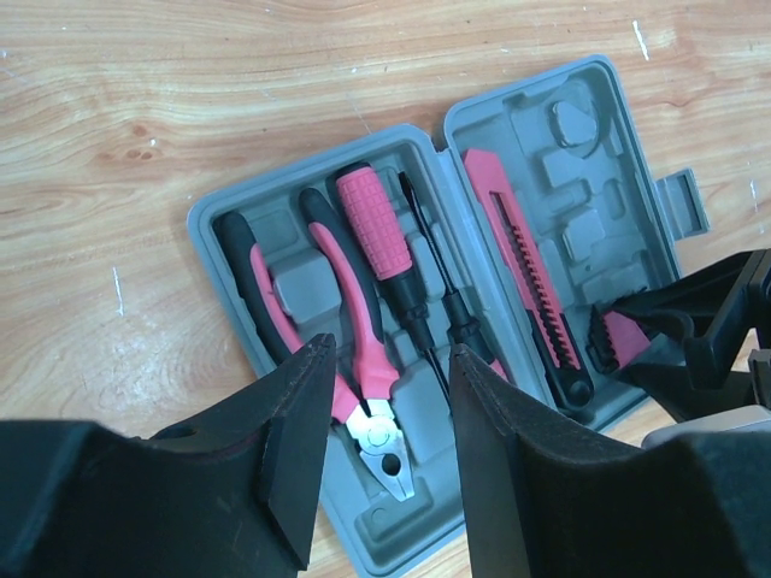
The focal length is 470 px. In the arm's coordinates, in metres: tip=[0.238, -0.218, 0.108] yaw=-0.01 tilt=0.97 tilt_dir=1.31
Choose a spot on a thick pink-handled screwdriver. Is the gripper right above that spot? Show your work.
Thick pink-handled screwdriver: at (368, 207)
Spot straight below the gripper: (328, 337)
Error right in the picture ~ 0.011 m
Error up in the picture ~ 0.063 m
Picture right, in the arm's axes = (cos(yaw), sin(yaw)) = (cos(-0.01), sin(-0.01)) = (1.000, -0.010)
Picture up, in the arm's axes = (-sin(yaw), cos(yaw)) = (0.010, 1.000)
Move = error right * picture right + error up * picture up = 0.011 * (1.000, -0.010) + 0.063 * (0.010, 1.000) = (0.012, 0.063) m
New position = tip + move = (0.238, -0.218) + (0.012, 0.063) = (0.250, -0.155) m
Length of the move = sqrt(0.012**2 + 0.063**2) = 0.064 m
Lined up (within 0.02 m)? 0.064 >= 0.02, so no
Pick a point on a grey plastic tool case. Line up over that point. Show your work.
Grey plastic tool case: at (558, 127)
Spot straight below the gripper: (328, 337)
Error right in the picture ~ 0.127 m
Error up in the picture ~ 0.123 m
Picture right, in the arm's axes = (cos(yaw), sin(yaw)) = (cos(-0.01), sin(-0.01)) = (1.000, -0.010)
Picture up, in the arm's axes = (-sin(yaw), cos(yaw)) = (0.010, 1.000)
Move = error right * picture right + error up * picture up = 0.127 * (1.000, -0.010) + 0.123 * (0.010, 1.000) = (0.128, 0.122) m
New position = tip + move = (0.238, -0.218) + (0.128, 0.122) = (0.366, -0.096) m
Length of the move = sqrt(0.128**2 + 0.122**2) = 0.177 m
Lined up already (within 0.02 m)? 0.177 >= 0.02, so no
